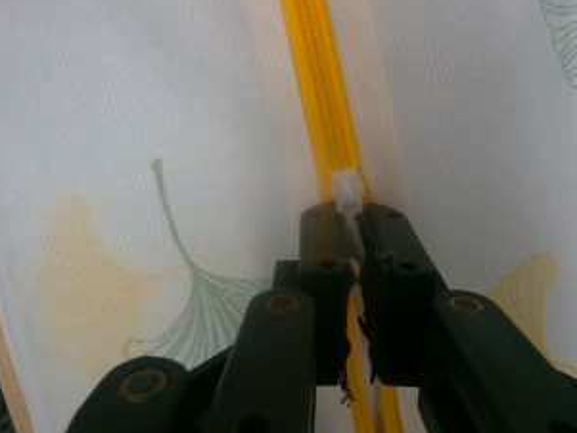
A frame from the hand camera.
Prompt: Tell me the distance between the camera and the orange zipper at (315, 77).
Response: 97 millimetres

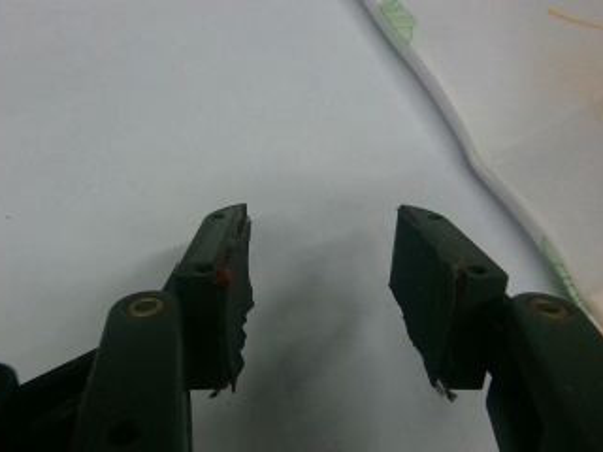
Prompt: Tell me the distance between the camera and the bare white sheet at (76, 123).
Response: 152 millimetres

